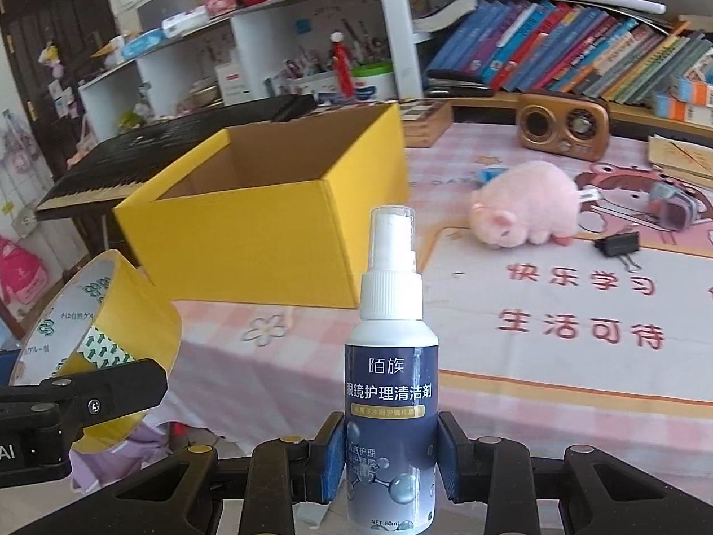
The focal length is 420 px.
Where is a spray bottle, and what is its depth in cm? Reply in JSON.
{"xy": [391, 398], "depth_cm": 12.2}
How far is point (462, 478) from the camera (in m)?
0.093
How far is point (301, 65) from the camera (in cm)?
88.8
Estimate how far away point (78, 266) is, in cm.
210.0
